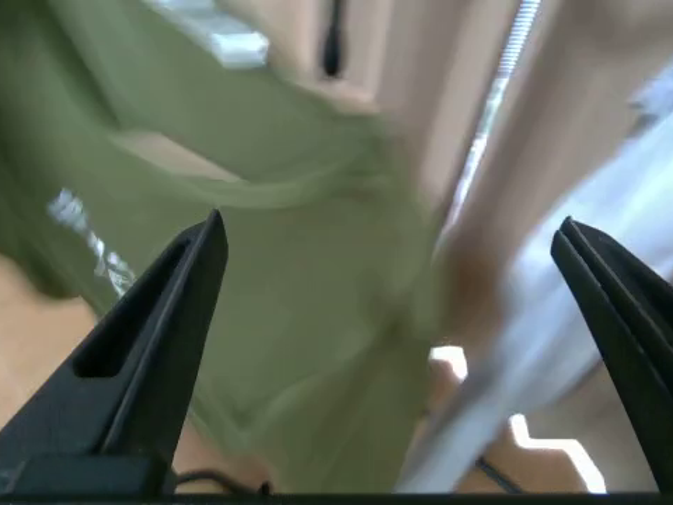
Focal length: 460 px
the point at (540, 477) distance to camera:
990 mm
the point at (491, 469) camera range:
1003 mm
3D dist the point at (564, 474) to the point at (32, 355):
1269 mm
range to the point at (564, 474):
993 mm
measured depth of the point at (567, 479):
989 mm
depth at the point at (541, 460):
1010 mm
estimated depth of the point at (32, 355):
1117 mm
